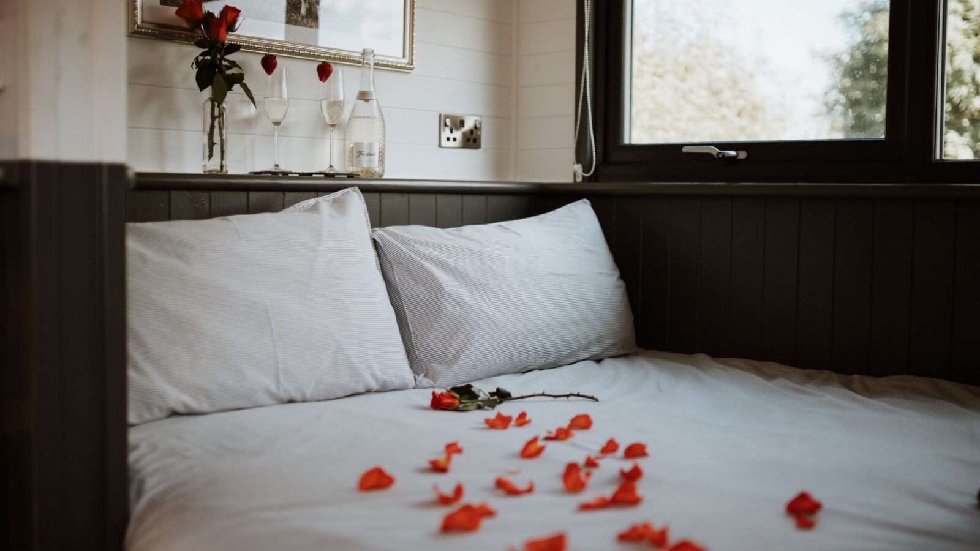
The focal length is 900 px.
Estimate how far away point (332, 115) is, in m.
2.279
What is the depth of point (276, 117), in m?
2.162
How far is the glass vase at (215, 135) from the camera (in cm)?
203.3
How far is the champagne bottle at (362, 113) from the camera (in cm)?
229.3
